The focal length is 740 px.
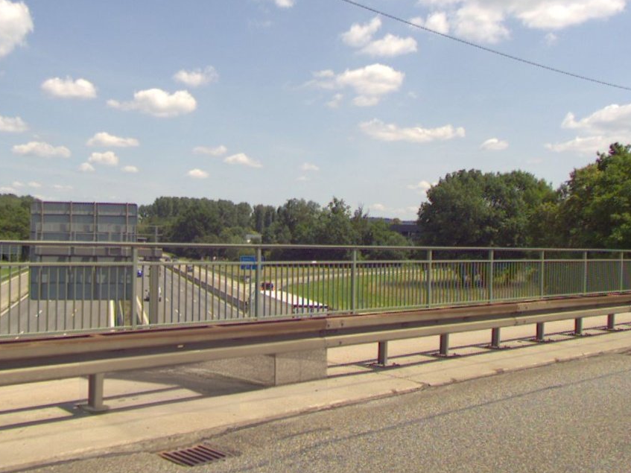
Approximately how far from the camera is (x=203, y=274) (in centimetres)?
1122

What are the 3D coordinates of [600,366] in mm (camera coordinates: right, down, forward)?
(3598, 1610, 10058)

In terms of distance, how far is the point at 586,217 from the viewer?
49313 mm

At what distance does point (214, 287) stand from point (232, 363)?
120 inches

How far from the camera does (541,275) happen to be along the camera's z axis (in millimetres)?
19170

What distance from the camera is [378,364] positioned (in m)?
9.03

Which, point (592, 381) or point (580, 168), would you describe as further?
point (580, 168)

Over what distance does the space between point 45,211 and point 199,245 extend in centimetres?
2311

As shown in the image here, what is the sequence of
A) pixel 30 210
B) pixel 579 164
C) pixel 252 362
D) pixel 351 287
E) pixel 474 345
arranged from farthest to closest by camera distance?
pixel 579 164 > pixel 30 210 > pixel 351 287 > pixel 474 345 > pixel 252 362

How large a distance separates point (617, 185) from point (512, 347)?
3556 centimetres

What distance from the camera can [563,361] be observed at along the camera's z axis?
404 inches

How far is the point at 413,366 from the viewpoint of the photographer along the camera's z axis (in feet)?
29.7

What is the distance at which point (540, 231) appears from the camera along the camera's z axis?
51721mm

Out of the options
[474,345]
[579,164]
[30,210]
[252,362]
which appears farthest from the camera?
[579,164]

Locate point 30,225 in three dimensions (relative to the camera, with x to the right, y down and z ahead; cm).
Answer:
(-1270, -49, 3158)

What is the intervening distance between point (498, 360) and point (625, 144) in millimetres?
46090

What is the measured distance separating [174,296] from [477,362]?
170 inches

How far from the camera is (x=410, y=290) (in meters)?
15.2

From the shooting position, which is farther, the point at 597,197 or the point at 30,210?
the point at 597,197

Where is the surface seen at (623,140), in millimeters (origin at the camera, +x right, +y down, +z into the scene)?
(19972, -6064, 51929)

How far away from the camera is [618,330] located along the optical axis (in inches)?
536

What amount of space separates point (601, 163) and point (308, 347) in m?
48.8
